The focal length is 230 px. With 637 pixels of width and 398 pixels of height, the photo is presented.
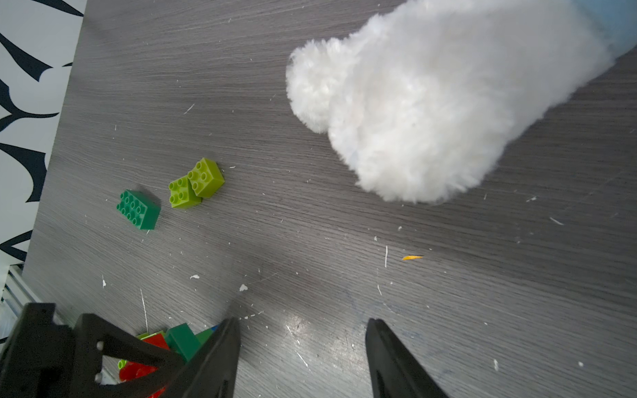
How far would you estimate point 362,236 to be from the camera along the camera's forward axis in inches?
8.11

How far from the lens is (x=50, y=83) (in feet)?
1.649

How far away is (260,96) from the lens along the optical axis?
0.270 metres

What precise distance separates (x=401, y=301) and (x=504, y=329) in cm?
6.6

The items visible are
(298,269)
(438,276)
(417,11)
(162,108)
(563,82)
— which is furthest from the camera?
(162,108)

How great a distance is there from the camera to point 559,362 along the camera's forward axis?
5.97 inches

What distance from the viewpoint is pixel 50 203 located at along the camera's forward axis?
1.525 feet

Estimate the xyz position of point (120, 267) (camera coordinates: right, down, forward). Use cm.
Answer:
(-30.7, 9.8, 34.0)

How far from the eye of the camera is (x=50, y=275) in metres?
0.429

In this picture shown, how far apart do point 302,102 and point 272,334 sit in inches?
8.09

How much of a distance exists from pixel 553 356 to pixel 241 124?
1.069ft

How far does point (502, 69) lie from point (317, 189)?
0.557 feet

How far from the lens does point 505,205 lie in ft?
0.560

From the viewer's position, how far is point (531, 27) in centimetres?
9.9

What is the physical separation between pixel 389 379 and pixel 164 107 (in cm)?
41.8

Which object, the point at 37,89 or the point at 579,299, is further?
the point at 37,89

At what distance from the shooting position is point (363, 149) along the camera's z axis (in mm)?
83

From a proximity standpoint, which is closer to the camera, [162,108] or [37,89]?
[162,108]

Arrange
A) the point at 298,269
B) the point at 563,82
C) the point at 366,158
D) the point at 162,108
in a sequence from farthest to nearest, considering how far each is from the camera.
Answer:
the point at 162,108
the point at 298,269
the point at 563,82
the point at 366,158

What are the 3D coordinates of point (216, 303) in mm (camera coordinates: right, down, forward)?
(-118, 112, 259)

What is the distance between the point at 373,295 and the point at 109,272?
1.347 ft

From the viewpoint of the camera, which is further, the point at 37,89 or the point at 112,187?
the point at 37,89

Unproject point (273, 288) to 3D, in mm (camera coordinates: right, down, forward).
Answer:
(-47, 85, 234)
